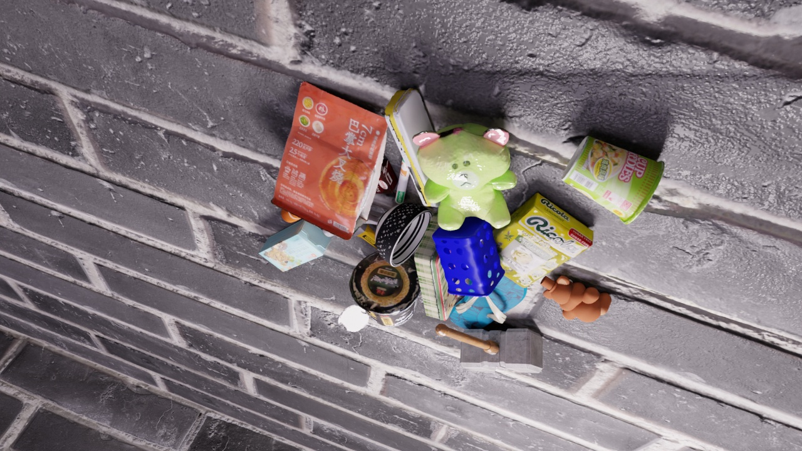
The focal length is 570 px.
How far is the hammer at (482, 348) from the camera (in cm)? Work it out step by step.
Edge pixels: (436, 333), (542, 339)
Real size across the line of sight ≈ 21.4 cm
Apparent size = √((542 - 436)² + (339 - 333)²) = 106 px
Distance = focal length × real size / apparent size = 570 × 21.4 / 106 = 115.1 cm
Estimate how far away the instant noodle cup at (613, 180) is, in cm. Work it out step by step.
Edge pixels: (573, 155), (652, 196)
Real size across the line of sight ≈ 12.4 cm
Apparent size = √((652 - 573)² + (196 - 155)²) = 89 px
Distance = focal length × real size / apparent size = 570 × 12.4 / 89 = 79.4 cm
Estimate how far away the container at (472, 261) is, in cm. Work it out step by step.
Edge pixels: (465, 218), (487, 295)
Real size across the line of sight ≈ 13.6 cm
Apparent size = √((487 - 465)² + (295 - 218)²) = 80 px
Distance = focal length × real size / apparent size = 570 × 13.6 / 80 = 96.9 cm
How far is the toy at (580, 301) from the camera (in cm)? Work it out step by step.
Edge pixels: (540, 284), (608, 310)
Real size across the line of sight ≈ 13.4 cm
Apparent size = √((608 - 540)² + (310 - 284)²) = 73 px
Distance = focal length × real size / apparent size = 570 × 13.4 / 73 = 104.6 cm
